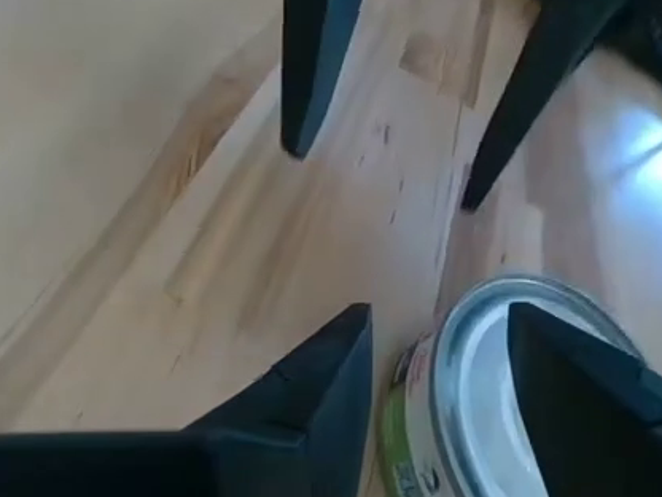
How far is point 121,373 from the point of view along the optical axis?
0.13 m

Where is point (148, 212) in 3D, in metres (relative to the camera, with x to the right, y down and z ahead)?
(-0.050, -0.010, 0.153)

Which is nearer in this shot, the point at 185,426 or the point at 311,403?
the point at 311,403

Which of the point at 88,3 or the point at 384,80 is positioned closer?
the point at 88,3

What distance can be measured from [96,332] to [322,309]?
5.9 centimetres

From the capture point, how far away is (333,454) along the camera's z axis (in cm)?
7.1

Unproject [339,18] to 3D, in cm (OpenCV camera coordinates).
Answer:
(0.2, -5.8, 12.8)

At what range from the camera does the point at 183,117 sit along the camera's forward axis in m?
0.17

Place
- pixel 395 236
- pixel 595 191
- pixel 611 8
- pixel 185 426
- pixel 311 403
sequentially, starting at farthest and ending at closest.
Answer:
pixel 595 191 → pixel 395 236 → pixel 185 426 → pixel 611 8 → pixel 311 403

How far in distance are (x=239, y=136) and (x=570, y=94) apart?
224 mm

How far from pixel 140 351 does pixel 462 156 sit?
0.505 feet

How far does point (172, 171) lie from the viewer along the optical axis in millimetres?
163

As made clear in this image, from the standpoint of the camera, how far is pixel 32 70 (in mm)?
162

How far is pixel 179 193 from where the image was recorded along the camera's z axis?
160 mm

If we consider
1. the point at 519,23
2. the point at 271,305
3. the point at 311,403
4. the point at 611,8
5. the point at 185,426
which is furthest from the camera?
the point at 519,23

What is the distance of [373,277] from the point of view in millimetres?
171

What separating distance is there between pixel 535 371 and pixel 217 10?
0.19 m

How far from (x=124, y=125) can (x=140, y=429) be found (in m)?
0.09

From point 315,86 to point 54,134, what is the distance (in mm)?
81

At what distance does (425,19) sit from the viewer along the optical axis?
0.907 ft

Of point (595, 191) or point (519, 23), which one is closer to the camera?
point (595, 191)

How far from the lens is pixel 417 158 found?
8.37 inches

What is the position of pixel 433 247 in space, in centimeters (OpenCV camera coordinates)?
(3.8, 0.0, 18.9)
